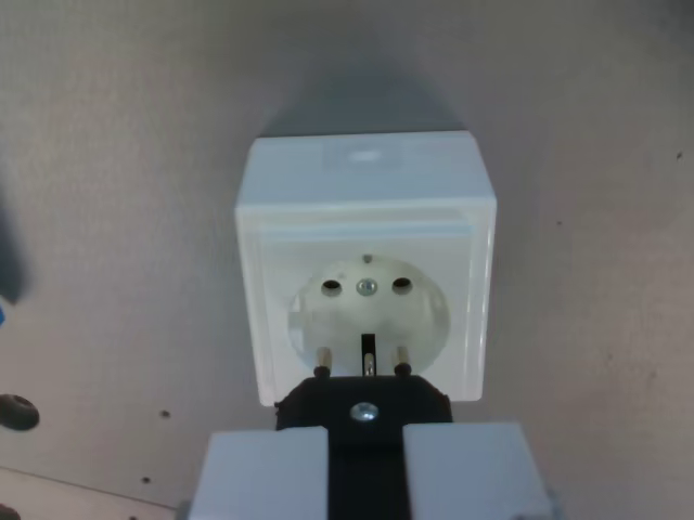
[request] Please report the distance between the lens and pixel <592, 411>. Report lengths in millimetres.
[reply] approximately 243 millimetres
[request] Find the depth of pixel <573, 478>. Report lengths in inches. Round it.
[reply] approximately 10 inches
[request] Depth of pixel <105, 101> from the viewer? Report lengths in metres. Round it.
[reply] approximately 0.19 metres
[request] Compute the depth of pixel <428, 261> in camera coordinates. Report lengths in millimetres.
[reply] approximately 153 millimetres
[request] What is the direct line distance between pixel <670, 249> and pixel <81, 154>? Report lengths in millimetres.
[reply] approximately 182 millimetres
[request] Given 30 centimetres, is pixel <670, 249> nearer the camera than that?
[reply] yes
